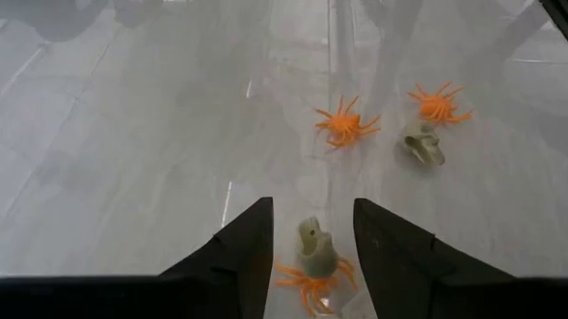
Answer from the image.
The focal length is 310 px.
the tan skull @ (314, 248) camera range (millimeters): 124
range to the surface at (253, 129) (millimeters): 163
farther from camera (the surface at (62, 129) vs the orange spider @ (307, 284)): surface at (62, 129)
the surface at (118, 132) depth (millimeters): 162
sensor-to-surface at (130, 75) distance (millimeters): 185
range to the surface at (468, 113) (millimeters): 169
